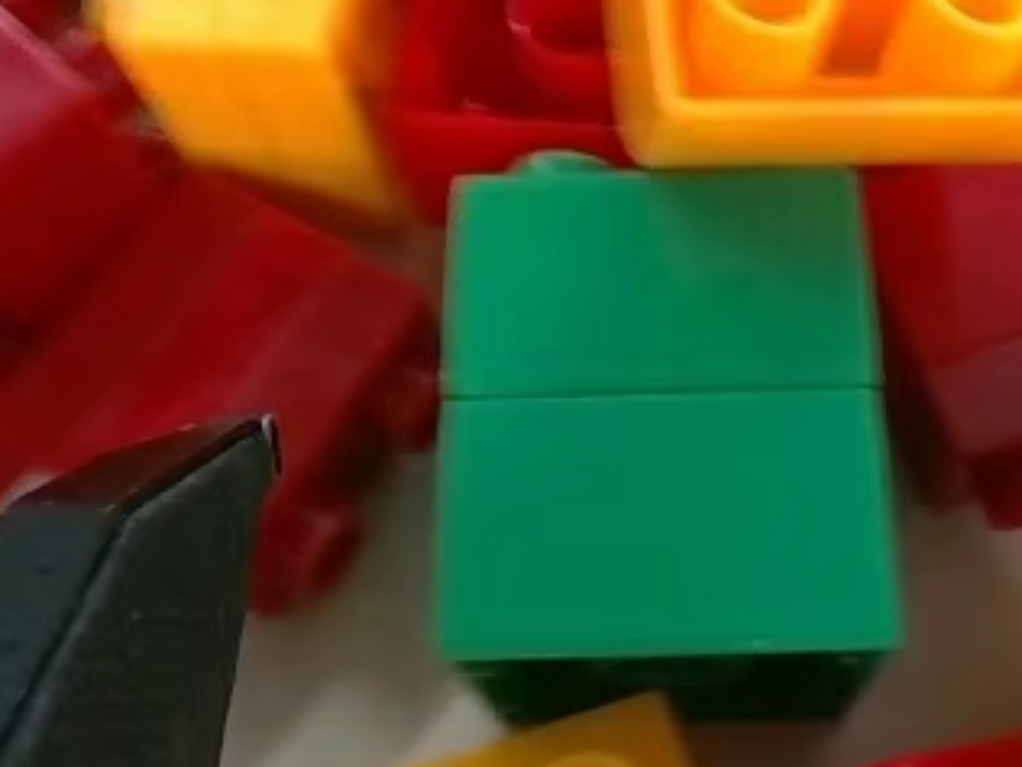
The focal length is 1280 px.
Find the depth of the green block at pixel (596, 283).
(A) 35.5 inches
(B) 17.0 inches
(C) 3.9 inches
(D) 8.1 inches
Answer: (C)
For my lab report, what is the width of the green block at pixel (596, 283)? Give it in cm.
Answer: 1.8 centimeters
